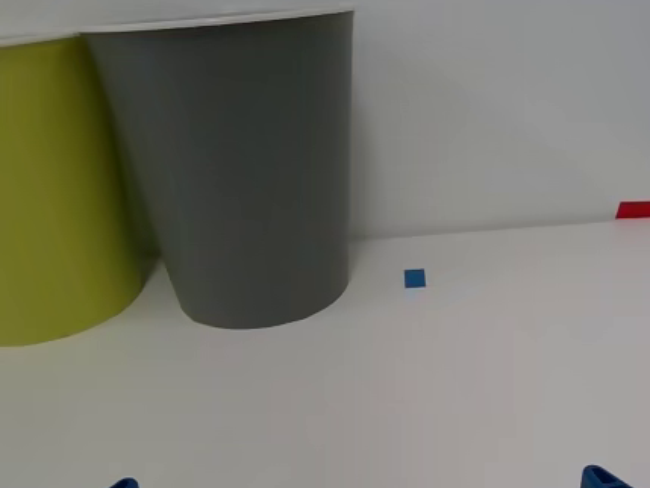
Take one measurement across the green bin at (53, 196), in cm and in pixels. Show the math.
True span ≈ 23.0 cm
Edges: (75, 40), (75, 332)
Span in pixels = 332 - 40 = 292 px
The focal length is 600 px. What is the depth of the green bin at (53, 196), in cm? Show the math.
Depth = focal length · true span / span in pixels = 600 · 23.0 / 292 = 47.3 cm
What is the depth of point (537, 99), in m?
0.570
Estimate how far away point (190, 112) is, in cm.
39.0
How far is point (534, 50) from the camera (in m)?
0.547
